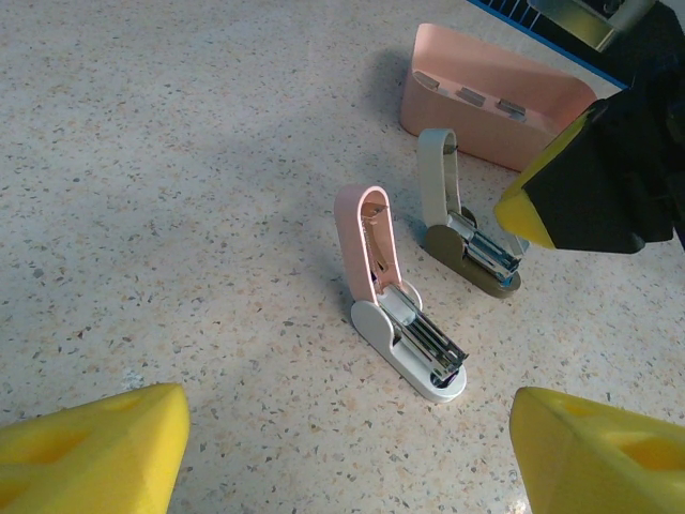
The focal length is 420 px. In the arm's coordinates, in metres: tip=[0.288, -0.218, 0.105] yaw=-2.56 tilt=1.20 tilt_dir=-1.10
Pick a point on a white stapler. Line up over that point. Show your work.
White stapler: pixel (401, 322)
Going straight down, the gripper lands at: (284, 494)
Error right in the image: about 0.047 m
Error up in the image: about 0.073 m
Image right, in the arm's axes = (cos(yaw), sin(yaw)) = (cos(-2.56), sin(-2.56)) = (-0.836, -0.549)
Image up, in the arm's axes = (-sin(yaw), cos(yaw)) = (0.549, -0.836)
Move = error right * image right + error up * image up = 0.047 * (-0.836, -0.549) + 0.073 * (0.549, -0.836) = (0.001, -0.087) m
Goal = tip + move = (0.288, -0.218) + (0.001, -0.087) = (0.289, -0.305) m
Distance to move = sqrt(0.001^2 + (-0.087)^2) = 0.087 m
Already lined up (within 0.02 m)? 0.087 >= 0.02, so no
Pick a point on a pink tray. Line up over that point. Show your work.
Pink tray: pixel (487, 119)
Going straight down, the gripper lands at: (284, 494)
Error right in the image: about 0.123 m
Error up in the image: about 0.251 m
Image right, in the arm's axes = (cos(yaw), sin(yaw)) = (cos(-2.56), sin(-2.56)) = (-0.836, -0.549)
Image up, in the arm's axes = (-sin(yaw), cos(yaw)) = (0.549, -0.836)
Move = error right * image right + error up * image up = 0.123 * (-0.836, -0.549) + 0.251 * (0.549, -0.836) = (0.035, -0.277) m
Goal = tip + move = (0.288, -0.218) + (0.035, -0.277) = (0.323, -0.495) m
Distance to move = sqrt(0.035^2 + (-0.277)^2) = 0.279 m
Already lined up (within 0.02 m)? 0.279 >= 0.02, so no
